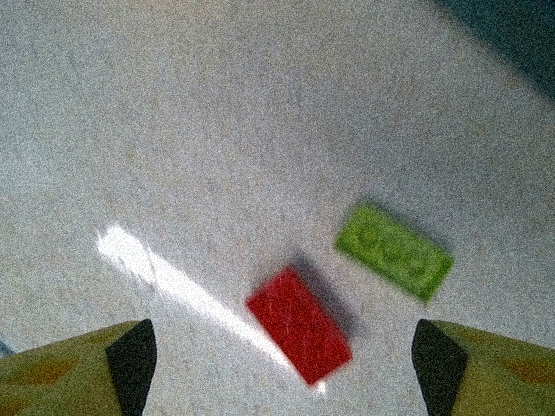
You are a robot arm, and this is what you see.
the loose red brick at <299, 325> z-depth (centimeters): 19.4
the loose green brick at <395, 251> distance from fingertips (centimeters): 12.4
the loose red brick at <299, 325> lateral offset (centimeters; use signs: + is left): -1.0
